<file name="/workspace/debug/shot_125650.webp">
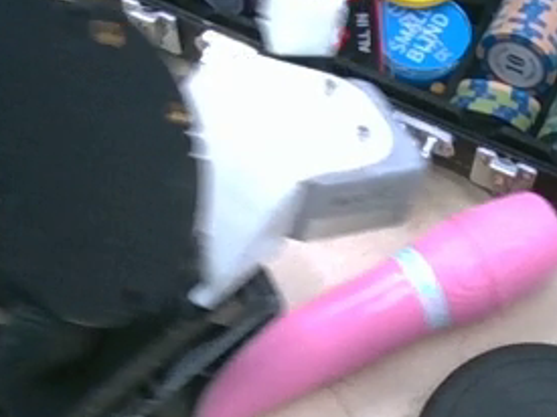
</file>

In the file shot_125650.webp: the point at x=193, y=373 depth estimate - 278mm.
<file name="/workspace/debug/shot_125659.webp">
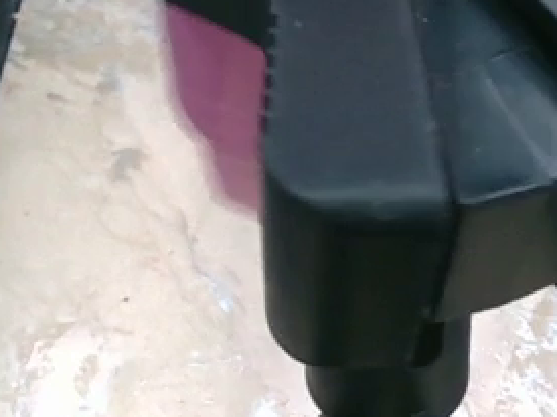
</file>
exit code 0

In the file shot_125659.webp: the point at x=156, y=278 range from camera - 399mm.
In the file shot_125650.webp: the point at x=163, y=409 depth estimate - 308mm.
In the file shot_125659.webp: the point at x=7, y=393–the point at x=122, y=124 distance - 156mm.
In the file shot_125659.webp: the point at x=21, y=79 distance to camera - 485mm.
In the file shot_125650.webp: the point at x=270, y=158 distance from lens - 238mm.
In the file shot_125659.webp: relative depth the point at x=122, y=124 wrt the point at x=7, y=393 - 100mm.
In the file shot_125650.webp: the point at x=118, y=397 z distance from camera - 267mm.
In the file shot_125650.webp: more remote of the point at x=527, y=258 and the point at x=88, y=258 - The point at x=527, y=258.
